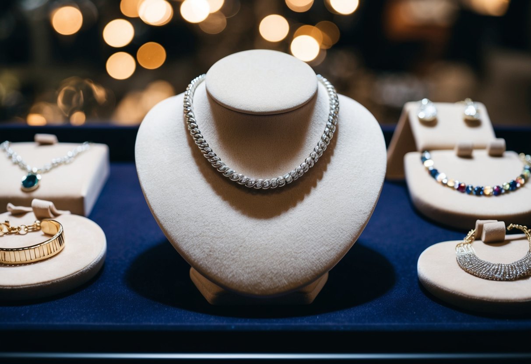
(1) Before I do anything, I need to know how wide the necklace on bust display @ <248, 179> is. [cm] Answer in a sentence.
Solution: The width of the necklace on bust display @ <248, 179> is 10.5 centimeters.
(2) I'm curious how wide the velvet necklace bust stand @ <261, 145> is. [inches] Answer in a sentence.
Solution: The velvet necklace bust stand @ <261, 145> is approximately 7.3 inches in width.
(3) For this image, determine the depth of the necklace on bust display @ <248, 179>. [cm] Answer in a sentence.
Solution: Looking through the camera, the necklace on bust display @ <248, 179> is about 58.5 centimeters away.
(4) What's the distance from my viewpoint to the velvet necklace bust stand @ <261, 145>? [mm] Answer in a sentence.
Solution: The z-distance from the camera to the velvet necklace bust stand @ <261, 145> is 597 millimeters.
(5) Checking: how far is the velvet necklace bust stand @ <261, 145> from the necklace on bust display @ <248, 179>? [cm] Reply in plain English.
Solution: Straight-line distance, the velvet necklace bust stand @ <261, 145> to the necklace on bust display @ <248, 179>: 3.0 centimeters.
